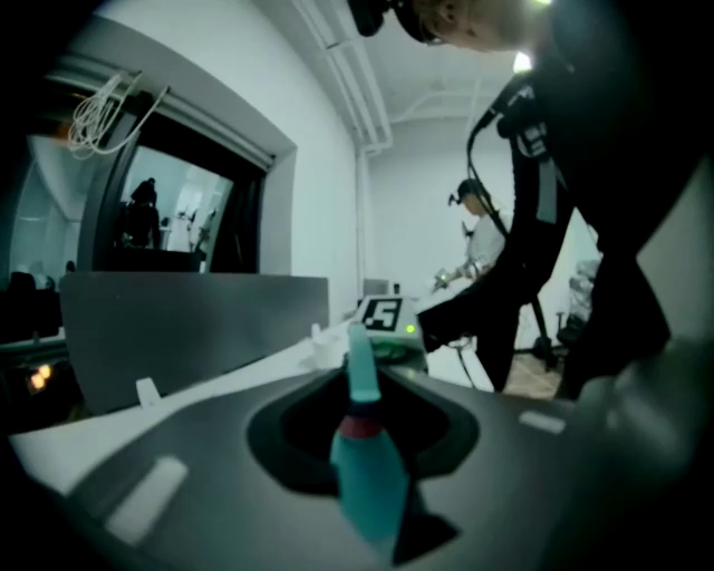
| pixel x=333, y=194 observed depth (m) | 1.22 |
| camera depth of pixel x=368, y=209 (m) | 1.91 |
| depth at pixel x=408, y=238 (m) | 1.89 |
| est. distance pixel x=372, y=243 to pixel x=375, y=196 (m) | 0.64 |
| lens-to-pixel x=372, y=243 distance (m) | 1.99 |
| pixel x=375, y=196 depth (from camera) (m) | 2.00 |
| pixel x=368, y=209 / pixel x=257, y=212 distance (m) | 1.38 |
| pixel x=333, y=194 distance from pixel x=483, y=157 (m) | 2.02 |
